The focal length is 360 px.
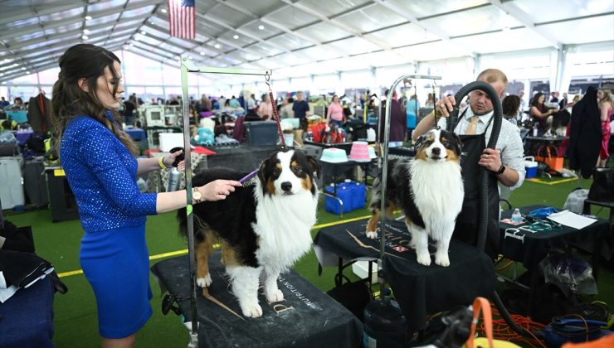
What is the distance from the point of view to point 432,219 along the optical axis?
2.12 m

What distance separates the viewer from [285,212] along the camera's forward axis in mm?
1658

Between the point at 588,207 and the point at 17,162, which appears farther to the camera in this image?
the point at 17,162

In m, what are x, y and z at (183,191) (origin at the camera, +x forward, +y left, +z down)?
(1.48, 0.50, 0.07)

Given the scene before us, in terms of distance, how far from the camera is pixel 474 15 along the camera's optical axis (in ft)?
44.2

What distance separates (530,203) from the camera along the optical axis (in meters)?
6.30

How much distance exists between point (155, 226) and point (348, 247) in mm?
3907

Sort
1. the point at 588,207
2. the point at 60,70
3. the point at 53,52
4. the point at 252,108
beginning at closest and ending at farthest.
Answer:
the point at 60,70
the point at 588,207
the point at 252,108
the point at 53,52

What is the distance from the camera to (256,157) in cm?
664

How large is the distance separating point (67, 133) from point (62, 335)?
2.27 m

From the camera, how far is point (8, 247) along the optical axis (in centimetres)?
208

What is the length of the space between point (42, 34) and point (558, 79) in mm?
24330

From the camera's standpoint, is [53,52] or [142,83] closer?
[53,52]

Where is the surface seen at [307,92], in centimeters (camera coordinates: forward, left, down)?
(2981, -3, -671)

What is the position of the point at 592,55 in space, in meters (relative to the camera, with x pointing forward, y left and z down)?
(14.24, -11.22, -4.67)

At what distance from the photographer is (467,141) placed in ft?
7.68

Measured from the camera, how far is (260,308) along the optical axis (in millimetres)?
1770

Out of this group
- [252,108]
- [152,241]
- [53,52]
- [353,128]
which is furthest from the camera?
[53,52]

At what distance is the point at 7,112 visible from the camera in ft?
45.2

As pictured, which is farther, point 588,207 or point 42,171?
point 42,171

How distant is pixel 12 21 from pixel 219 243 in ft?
54.1

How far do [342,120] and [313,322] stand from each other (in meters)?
9.96

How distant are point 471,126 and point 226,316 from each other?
2096 mm
